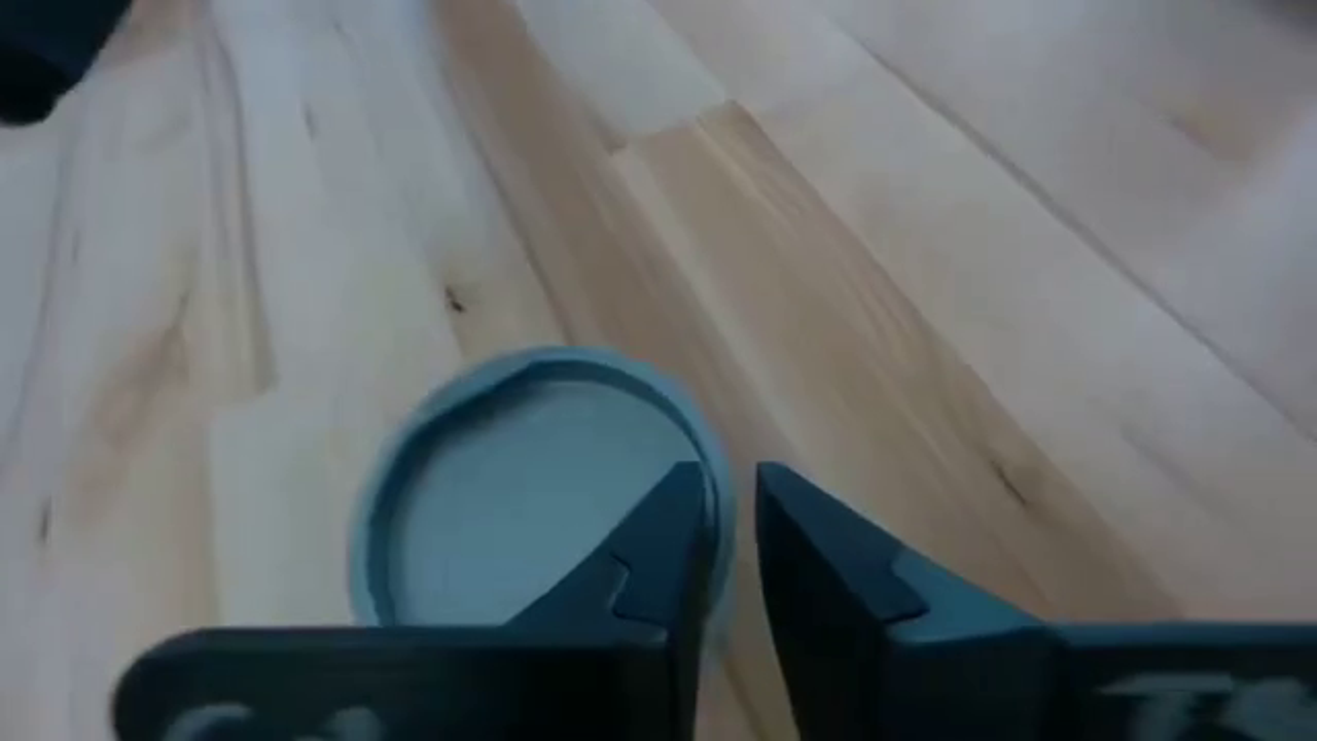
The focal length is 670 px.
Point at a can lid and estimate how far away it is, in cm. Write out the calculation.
Location: (538, 445)
Edges: (365, 493), (727, 477)
Size in the image = sqrt((727 - 365)**2 + (493 - 477)**2) = 362 px
Physical size ~ 6.4 cm
Depth = focal length * physical size / size in the image = 670 * 6.4 / 362 = 11.8 cm
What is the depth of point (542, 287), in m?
0.181
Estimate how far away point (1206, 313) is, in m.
0.145
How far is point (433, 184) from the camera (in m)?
0.210
